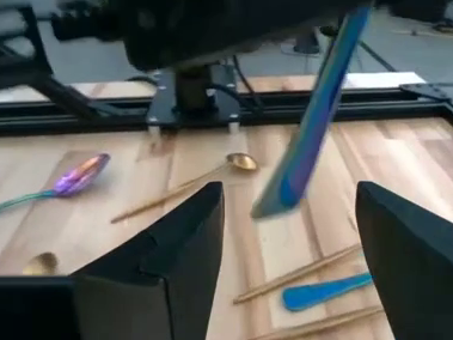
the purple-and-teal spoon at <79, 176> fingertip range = 374 mm
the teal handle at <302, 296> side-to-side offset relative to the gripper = right 24 mm
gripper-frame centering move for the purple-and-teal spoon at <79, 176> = left 206 mm, down 140 mm
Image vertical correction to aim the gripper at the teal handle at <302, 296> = down
